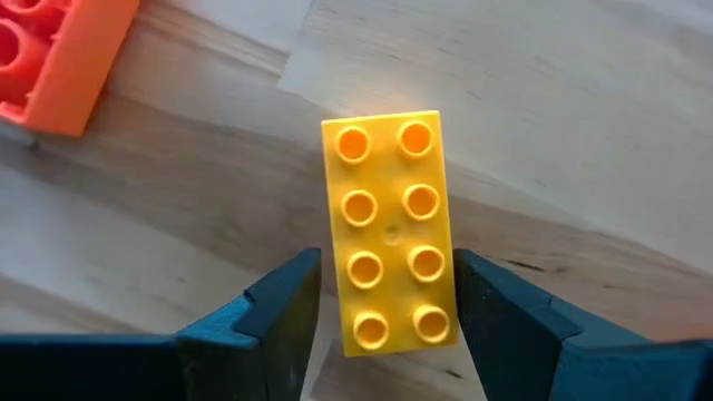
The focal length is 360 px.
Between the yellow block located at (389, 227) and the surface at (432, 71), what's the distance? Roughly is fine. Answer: ~5 cm
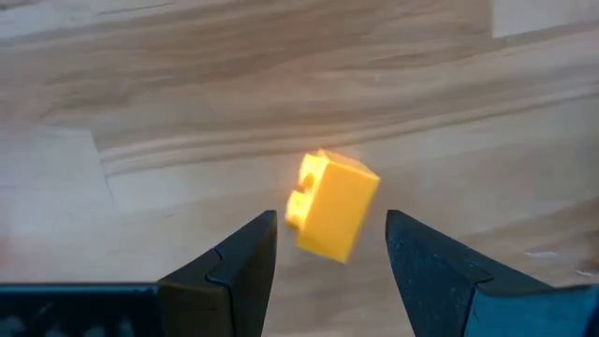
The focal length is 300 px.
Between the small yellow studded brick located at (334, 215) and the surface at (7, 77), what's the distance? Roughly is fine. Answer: ~14 cm
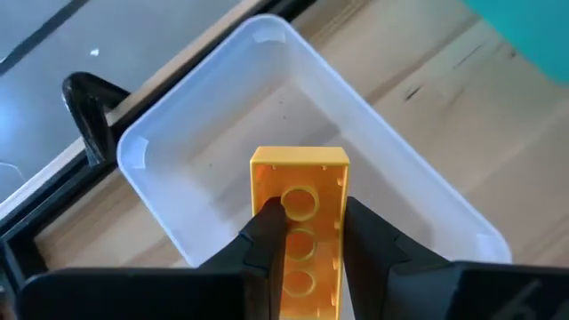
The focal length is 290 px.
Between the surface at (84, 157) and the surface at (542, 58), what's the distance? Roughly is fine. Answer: ~34 cm
